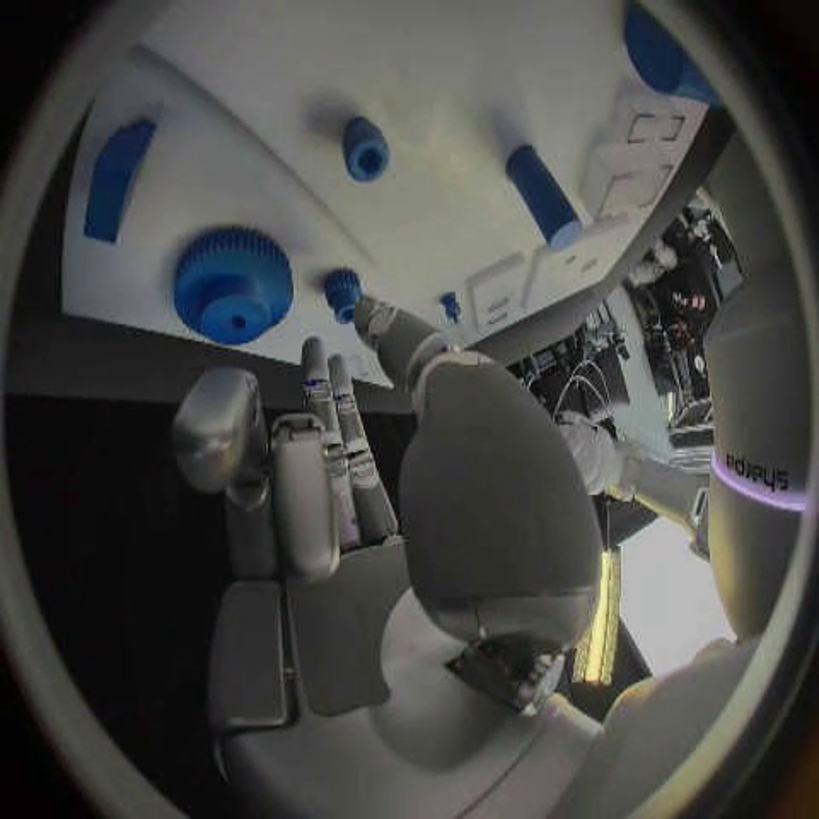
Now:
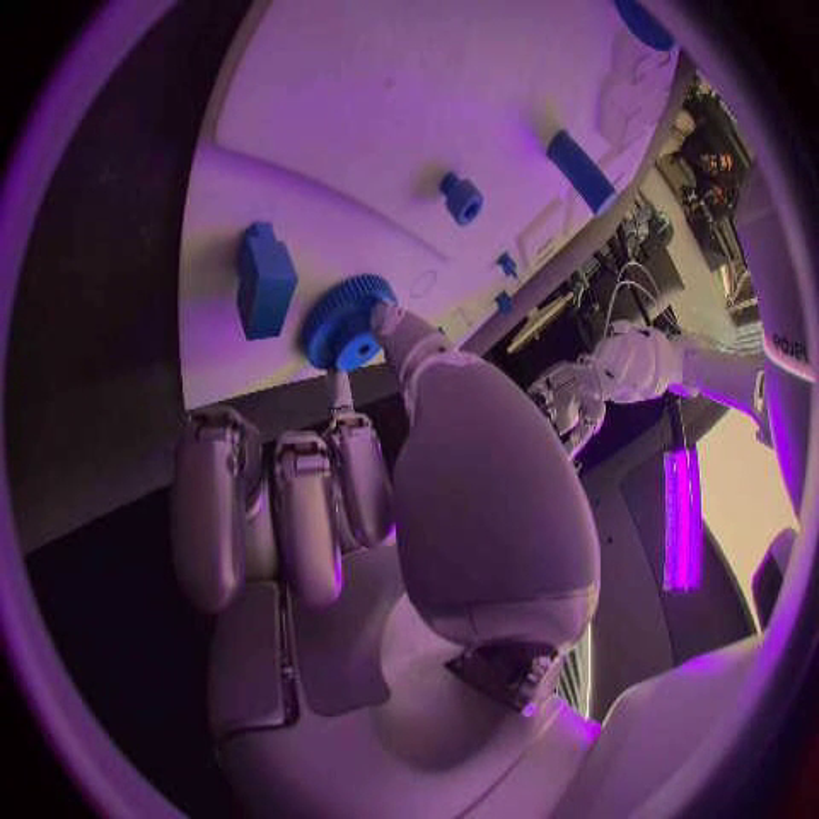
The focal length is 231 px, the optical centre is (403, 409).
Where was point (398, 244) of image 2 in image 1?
[302, 209]
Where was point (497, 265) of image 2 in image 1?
[440, 303]
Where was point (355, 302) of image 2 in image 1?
[232, 257]
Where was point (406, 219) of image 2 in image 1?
[300, 165]
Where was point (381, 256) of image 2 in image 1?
[278, 216]
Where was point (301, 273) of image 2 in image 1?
[178, 197]
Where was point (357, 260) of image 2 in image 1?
[247, 208]
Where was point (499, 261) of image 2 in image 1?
[442, 300]
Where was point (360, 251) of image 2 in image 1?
[252, 198]
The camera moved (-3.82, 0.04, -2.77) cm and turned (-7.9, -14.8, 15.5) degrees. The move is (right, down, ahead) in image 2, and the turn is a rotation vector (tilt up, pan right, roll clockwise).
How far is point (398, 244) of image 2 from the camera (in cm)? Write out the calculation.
In image 1: (302, 209)
Lens distortion: too large to triangulate
Estimated depth ≈ 10.8 cm
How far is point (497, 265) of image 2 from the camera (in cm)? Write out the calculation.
In image 1: (440, 303)
Lens distortion: too large to triangulate
Estimated depth ≈ 20.2 cm
